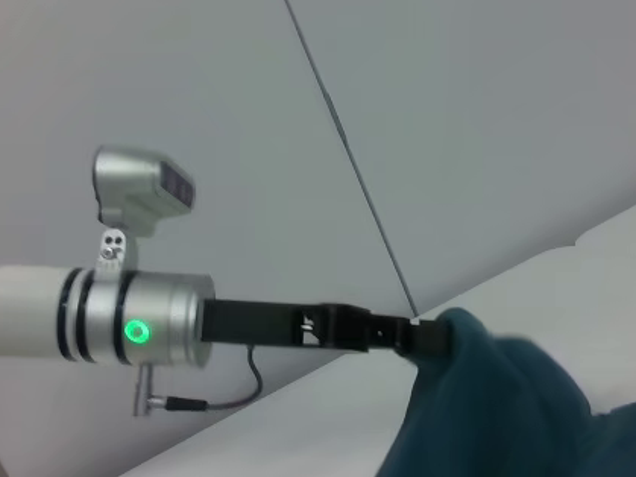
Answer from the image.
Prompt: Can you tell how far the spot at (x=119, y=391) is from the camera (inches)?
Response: Depth: 33.0 in.

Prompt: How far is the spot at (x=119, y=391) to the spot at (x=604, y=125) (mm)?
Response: approx 535 mm

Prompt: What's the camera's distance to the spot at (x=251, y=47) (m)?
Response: Looks like 0.813 m.

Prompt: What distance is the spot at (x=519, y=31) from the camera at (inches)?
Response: I'd estimate 34.6 in.

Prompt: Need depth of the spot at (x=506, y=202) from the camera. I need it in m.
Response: 0.908 m from the camera.

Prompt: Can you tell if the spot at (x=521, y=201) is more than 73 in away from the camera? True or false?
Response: false

